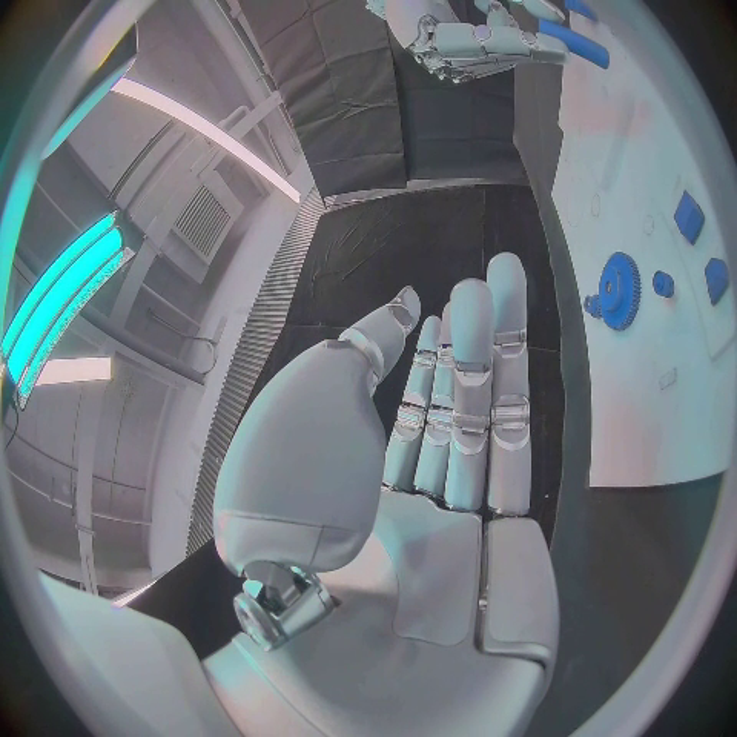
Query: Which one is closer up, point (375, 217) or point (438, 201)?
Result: point (438, 201)
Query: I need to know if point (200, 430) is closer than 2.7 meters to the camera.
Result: yes
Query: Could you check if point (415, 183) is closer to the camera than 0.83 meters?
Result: no
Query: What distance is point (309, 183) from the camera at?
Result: 1.767 meters
